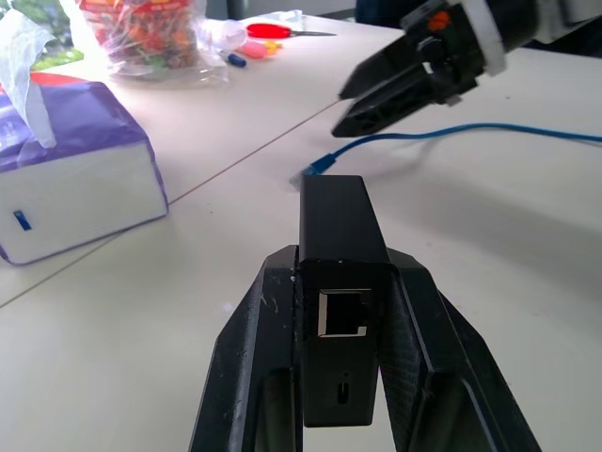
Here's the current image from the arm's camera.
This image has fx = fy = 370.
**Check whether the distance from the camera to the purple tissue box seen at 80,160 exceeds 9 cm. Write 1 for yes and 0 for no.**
1

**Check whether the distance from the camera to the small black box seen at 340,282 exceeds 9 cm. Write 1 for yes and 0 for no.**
0

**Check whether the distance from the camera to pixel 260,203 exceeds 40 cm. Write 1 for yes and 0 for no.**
0

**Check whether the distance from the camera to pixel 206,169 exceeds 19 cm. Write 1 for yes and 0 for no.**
1

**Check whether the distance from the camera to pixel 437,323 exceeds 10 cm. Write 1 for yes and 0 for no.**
0

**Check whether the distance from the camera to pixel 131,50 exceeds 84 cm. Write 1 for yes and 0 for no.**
0

